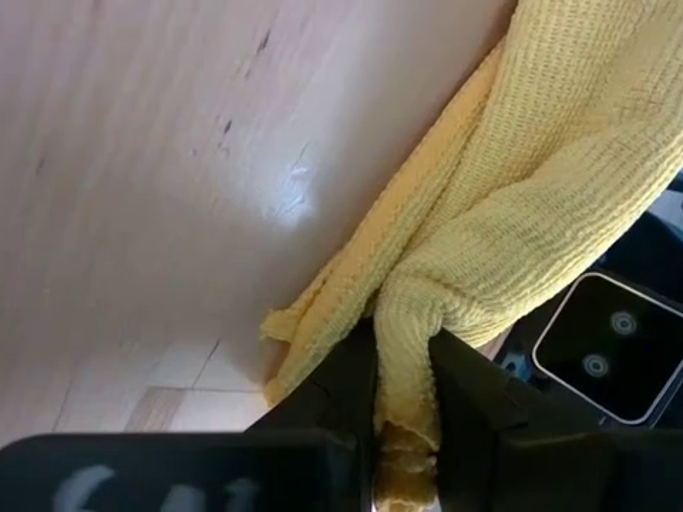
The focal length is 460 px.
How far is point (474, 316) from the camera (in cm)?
10.0
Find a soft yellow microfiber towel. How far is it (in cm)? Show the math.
Position in the image: (562, 140)
Opposite edges: (423, 141), (588, 265)
Size in the image = sqrt((588 - 423)^2 + (265 - 141)^2) = 206 px
Real size: about 4.7 cm
Depth = focal length * real size / size in the image = 460 * 4.7 / 206 = 10.5 cm
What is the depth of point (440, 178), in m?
0.101
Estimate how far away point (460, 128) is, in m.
0.101
